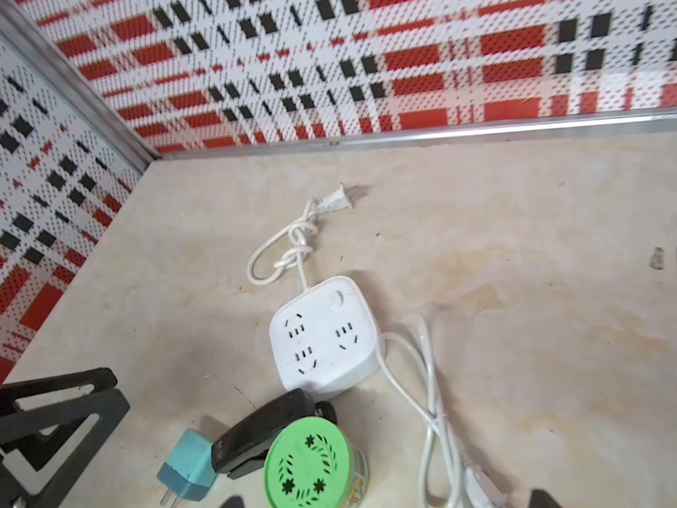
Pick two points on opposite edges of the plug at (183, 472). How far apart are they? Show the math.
True size ≈ 4.5 cm
Edges: (166, 461), (209, 488)
Size in the image = √((209 − 166)² + (488 − 461)²) = 51 px
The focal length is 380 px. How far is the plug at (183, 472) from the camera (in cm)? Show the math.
Depth = focal length × true size / size in the image = 380 × 4.5 / 51 = 33.5 cm
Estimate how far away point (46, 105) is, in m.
0.57
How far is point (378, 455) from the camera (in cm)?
30.8
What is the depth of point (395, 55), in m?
0.46
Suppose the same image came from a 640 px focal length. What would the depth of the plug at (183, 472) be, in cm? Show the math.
Depth = focal length × true size / size in the image = 640 × 4.5 / 51 = 56.5 cm
